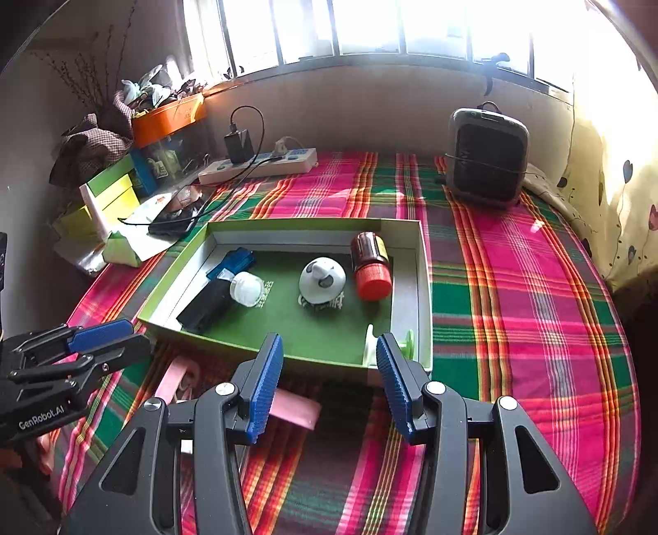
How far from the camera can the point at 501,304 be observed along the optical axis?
0.617 feet

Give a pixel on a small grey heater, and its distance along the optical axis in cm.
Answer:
[487, 161], 25.6 cm

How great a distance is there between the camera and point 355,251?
0.214 m

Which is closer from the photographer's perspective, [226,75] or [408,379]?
[408,379]

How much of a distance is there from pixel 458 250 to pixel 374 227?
0.318 ft

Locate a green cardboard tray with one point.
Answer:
(424, 288)

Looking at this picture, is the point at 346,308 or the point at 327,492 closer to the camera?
the point at 327,492

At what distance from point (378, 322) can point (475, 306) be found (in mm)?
88

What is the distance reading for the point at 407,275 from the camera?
0.223m

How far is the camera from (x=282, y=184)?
399mm

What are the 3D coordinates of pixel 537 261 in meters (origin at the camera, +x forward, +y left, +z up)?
(0.215, -0.241, 0.016)

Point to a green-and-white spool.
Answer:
(370, 349)

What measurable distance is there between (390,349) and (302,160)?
396mm

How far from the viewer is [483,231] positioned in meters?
0.261

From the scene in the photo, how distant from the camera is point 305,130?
0.516m

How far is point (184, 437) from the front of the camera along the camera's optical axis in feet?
0.203

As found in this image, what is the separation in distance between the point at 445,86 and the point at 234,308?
0.527 m

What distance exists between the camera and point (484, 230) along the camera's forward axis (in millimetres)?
263

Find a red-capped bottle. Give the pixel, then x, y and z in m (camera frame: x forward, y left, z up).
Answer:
(370, 264), at (0.198, -0.034, 0.010)

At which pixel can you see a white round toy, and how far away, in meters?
(323,278), 0.206 meters

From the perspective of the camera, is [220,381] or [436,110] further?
[436,110]

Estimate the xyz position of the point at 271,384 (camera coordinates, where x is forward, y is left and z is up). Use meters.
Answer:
(0.091, 0.022, -0.042)
